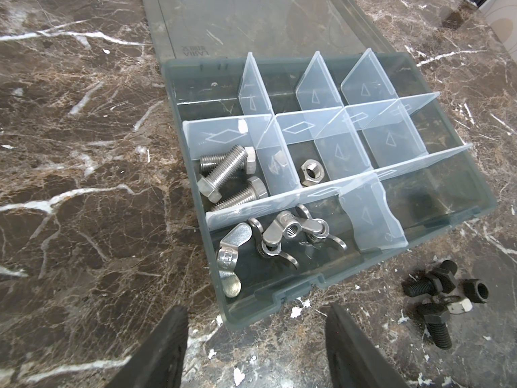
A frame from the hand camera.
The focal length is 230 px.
1. Which edge of the image, left or right, should be trimmed inward to remove the black bolt located at (434, 313) while keeping the silver screw located at (209, 182)?
Right
2. If the image were rotated 180 degrees, which side of the silver screw located at (209, 182) would the black bolt located at (434, 313) be on, right or left?
Left
